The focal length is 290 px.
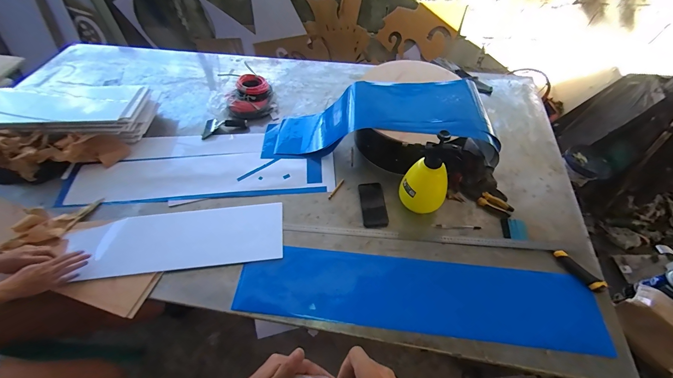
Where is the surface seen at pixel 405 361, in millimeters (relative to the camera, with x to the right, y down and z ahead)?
(317, 793, 1343)

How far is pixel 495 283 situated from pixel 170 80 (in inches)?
62.10

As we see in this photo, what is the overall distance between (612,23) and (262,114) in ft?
6.79

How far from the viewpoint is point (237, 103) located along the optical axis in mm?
1180

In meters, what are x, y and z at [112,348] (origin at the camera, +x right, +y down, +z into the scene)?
(-0.962, 0.686, 1.257)

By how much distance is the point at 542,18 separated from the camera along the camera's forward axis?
68.56 inches

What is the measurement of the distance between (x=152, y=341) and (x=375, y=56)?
209.9 cm

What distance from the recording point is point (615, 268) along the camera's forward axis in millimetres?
1003

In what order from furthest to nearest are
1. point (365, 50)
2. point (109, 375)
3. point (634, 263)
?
point (365, 50) > point (634, 263) > point (109, 375)

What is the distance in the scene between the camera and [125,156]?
107.7 cm

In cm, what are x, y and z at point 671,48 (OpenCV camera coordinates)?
(191.2, -80.5, 166.8)

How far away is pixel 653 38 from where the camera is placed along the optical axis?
5.495 ft

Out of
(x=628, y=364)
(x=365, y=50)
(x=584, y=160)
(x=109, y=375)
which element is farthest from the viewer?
(x=365, y=50)

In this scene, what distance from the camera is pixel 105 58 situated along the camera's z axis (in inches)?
60.81

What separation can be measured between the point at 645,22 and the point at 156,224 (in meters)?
2.65

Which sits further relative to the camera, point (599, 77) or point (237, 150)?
point (599, 77)

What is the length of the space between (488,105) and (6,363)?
5.723 feet

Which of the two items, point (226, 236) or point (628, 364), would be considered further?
point (226, 236)

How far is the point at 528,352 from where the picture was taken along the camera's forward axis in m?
0.71

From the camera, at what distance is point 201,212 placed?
0.98 meters

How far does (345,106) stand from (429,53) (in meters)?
1.28

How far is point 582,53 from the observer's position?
1.83 m

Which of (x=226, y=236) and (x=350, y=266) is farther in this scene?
(x=226, y=236)
